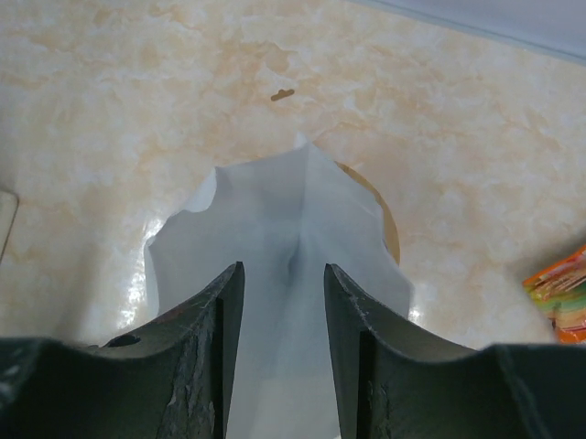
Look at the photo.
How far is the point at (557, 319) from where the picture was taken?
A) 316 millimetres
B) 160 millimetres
A) 316 millimetres
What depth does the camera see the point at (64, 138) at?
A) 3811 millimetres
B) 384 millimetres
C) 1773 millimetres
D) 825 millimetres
B) 384 millimetres
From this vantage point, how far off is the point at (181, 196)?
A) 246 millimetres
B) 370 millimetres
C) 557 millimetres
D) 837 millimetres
B) 370 millimetres
